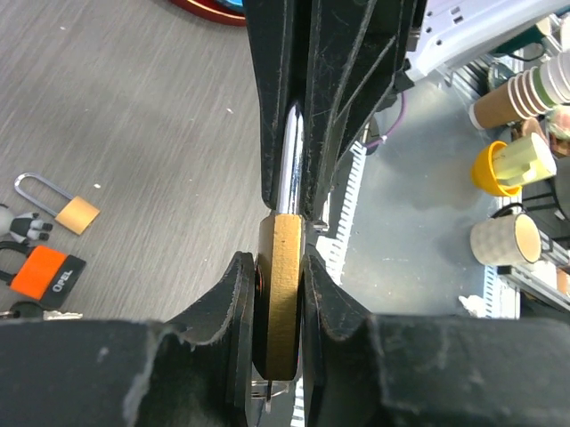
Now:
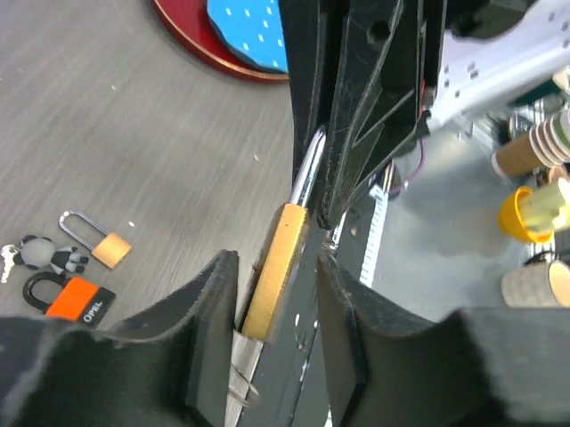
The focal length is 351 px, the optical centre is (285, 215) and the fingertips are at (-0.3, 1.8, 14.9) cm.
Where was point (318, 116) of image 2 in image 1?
[289, 90]
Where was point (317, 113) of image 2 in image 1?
[288, 87]
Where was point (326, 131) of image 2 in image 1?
[303, 113]
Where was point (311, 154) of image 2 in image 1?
[290, 143]
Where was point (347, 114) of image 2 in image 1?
[327, 92]
